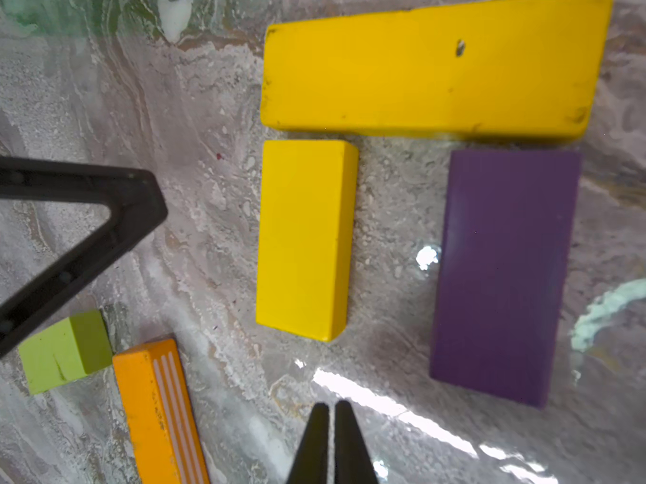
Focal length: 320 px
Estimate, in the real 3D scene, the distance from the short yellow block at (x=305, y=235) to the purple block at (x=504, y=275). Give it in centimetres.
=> As the crow flies, the short yellow block at (x=305, y=235) to the purple block at (x=504, y=275) is 5.8 centimetres.
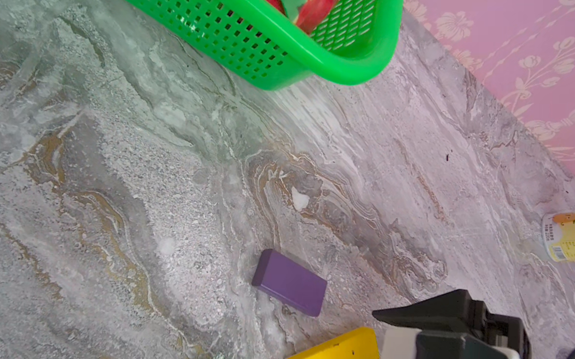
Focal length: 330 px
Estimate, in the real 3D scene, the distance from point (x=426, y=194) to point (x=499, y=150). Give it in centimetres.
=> As the crow flies, point (x=426, y=194) to point (x=499, y=150) is 22.0 centimetres.
